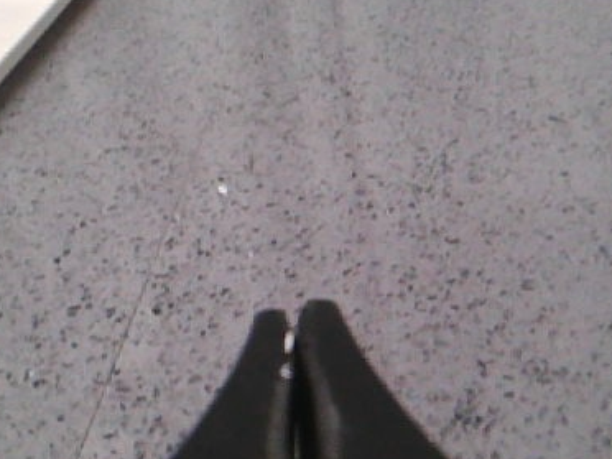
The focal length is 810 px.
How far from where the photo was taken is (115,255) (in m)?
0.234

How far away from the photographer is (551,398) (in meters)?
0.188

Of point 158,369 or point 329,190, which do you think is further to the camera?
point 329,190

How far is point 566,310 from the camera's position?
0.685 feet

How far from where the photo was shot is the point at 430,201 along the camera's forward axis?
247mm

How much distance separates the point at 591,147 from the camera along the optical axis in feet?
0.874

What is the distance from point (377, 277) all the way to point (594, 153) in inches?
3.64

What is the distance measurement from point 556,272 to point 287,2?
0.213m

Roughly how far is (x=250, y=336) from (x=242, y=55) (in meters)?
0.247

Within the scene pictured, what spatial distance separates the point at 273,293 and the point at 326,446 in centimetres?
13.8

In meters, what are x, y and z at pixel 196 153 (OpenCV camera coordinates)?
(-0.037, -0.026, 0.275)

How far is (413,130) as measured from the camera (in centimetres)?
27.9

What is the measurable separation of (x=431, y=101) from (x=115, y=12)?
6.67 inches

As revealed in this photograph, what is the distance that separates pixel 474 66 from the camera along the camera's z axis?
0.315 m

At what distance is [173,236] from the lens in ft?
0.786

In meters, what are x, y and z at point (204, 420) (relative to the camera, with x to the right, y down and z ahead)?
(-0.010, 0.019, 0.086)

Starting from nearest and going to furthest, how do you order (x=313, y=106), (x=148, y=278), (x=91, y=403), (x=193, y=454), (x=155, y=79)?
(x=193, y=454)
(x=91, y=403)
(x=148, y=278)
(x=313, y=106)
(x=155, y=79)

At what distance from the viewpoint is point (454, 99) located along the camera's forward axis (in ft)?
0.971

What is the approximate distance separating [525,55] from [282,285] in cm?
16.2

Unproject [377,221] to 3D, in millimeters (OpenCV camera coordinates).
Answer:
(21, -3, 241)

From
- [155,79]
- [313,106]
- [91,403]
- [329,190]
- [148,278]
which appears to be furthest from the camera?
[155,79]

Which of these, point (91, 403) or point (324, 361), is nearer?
point (324, 361)

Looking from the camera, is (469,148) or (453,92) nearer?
(469,148)
